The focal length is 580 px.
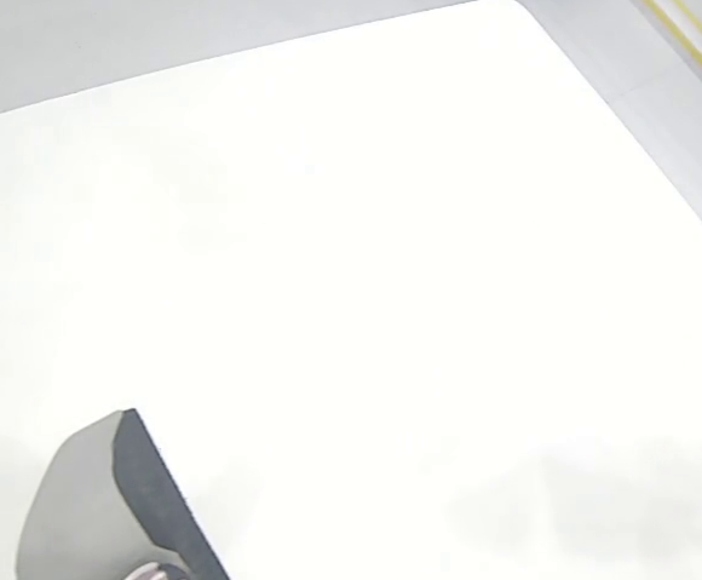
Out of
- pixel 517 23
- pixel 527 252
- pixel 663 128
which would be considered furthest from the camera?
pixel 663 128

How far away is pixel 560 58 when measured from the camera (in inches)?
27.02

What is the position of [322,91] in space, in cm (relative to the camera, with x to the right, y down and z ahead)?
(-1.8, -14.5, 48.5)

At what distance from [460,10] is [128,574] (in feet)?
2.158

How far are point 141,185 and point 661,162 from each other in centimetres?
207.9

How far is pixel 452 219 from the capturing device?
1.542 ft

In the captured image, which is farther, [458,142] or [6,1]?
[6,1]

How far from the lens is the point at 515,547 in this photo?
1.088 ft

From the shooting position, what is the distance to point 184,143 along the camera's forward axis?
407mm

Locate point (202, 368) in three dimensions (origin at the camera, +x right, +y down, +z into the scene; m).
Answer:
(-0.078, 0.042, 0.328)

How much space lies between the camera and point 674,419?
0.454 metres

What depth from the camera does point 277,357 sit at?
0.348 m

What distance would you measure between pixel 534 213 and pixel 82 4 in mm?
1216

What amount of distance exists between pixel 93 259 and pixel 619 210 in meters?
0.475

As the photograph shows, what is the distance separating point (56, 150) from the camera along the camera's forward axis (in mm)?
370

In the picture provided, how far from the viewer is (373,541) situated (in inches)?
12.00

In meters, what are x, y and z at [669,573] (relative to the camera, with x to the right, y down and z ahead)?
(0.232, 0.204, 0.361)

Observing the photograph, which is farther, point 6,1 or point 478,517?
point 6,1

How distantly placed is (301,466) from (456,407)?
0.114 meters

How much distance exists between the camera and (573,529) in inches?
13.96

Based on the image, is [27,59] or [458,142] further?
[27,59]

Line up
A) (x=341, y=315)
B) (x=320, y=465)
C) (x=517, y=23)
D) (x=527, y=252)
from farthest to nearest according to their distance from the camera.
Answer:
(x=517, y=23)
(x=527, y=252)
(x=341, y=315)
(x=320, y=465)

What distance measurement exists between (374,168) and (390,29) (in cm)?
17.0
